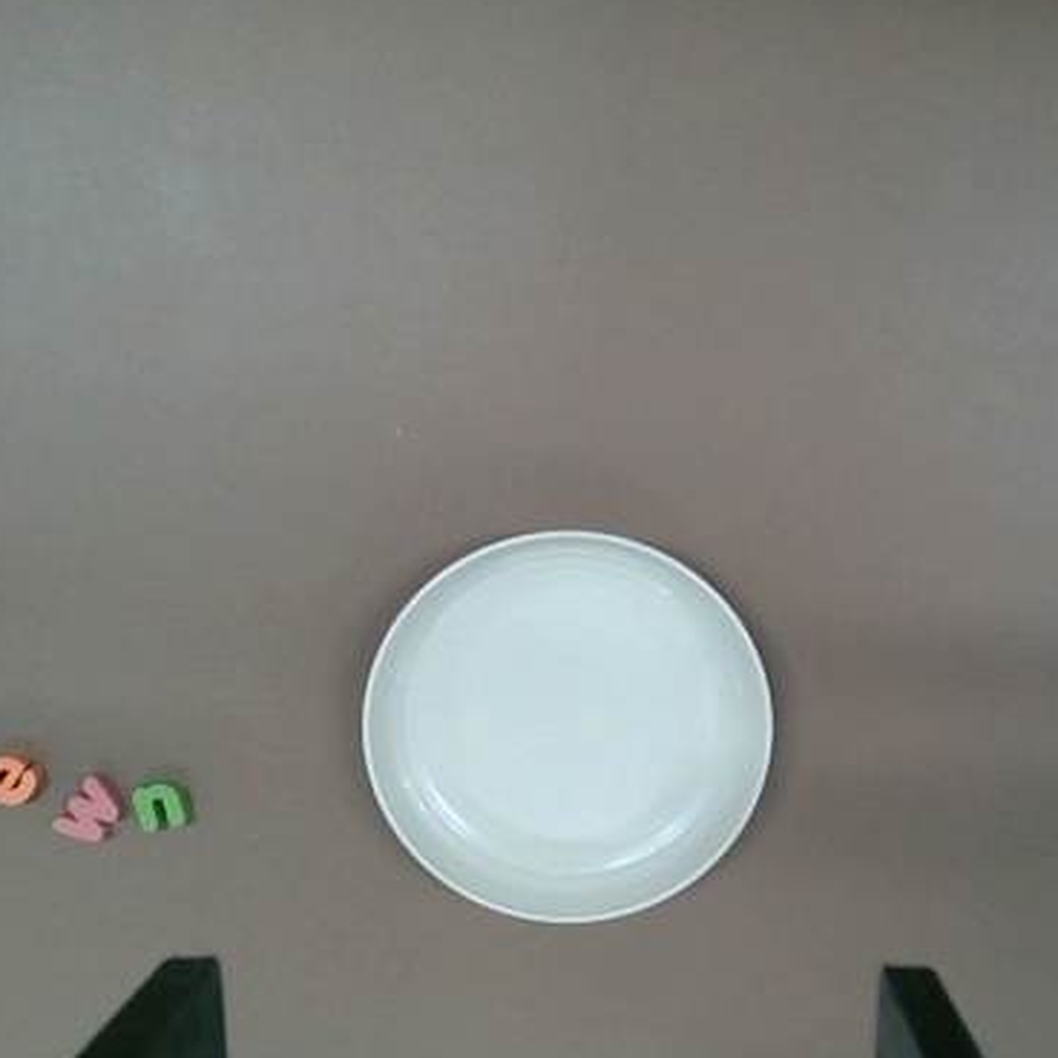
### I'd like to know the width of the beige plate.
0.201 metres.

